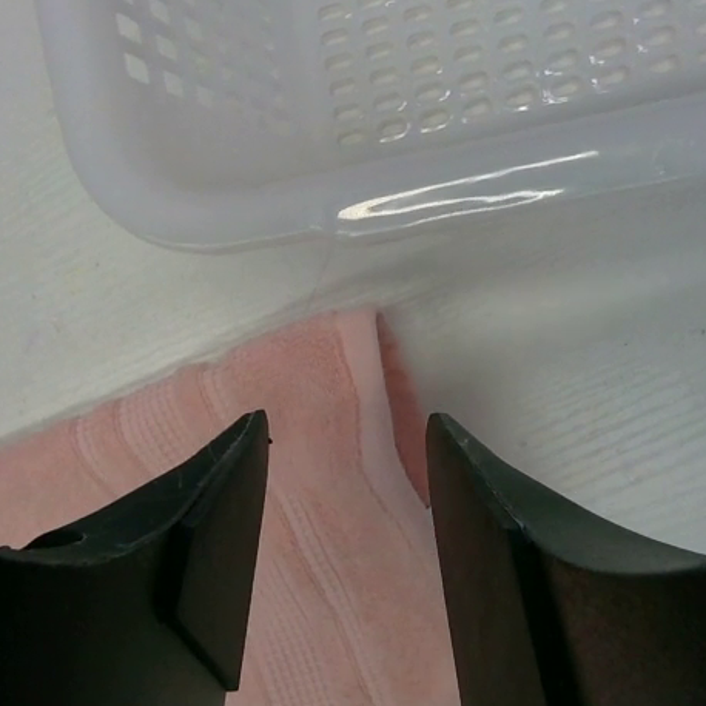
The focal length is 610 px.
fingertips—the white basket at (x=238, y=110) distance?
11.1 cm
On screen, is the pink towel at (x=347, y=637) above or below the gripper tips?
below
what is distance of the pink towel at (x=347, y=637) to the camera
24.7 cm
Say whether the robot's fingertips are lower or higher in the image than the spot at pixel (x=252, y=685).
higher
